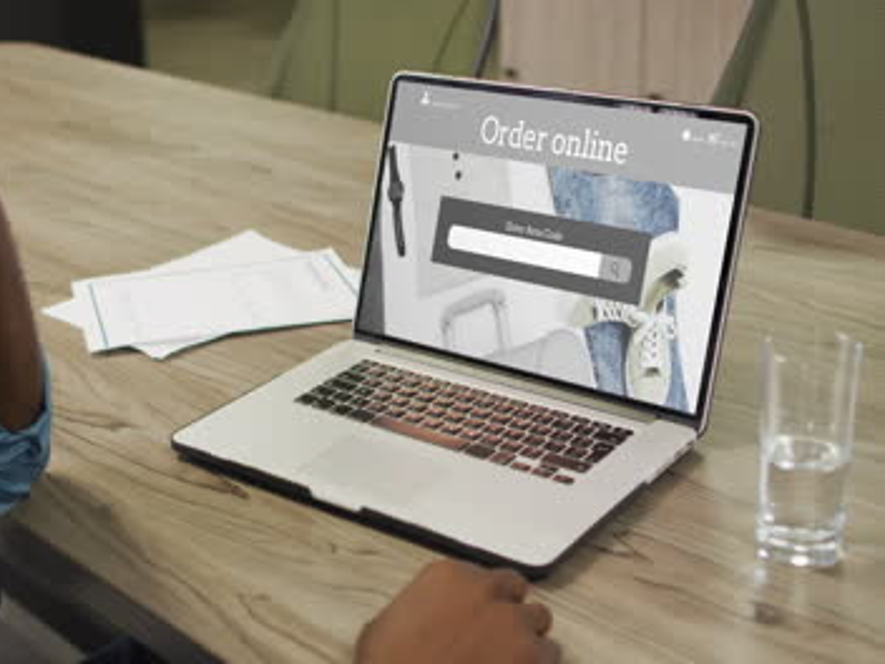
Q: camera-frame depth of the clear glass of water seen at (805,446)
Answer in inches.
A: around 55.5in
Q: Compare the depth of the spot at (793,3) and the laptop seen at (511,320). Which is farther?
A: the spot at (793,3)
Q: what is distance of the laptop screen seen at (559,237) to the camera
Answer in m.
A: around 1.555m
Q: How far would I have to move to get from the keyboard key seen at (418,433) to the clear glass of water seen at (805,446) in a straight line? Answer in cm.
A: around 28.1cm
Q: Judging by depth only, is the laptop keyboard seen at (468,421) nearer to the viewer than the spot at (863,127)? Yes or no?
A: yes
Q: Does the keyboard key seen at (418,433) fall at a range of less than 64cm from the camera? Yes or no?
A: no
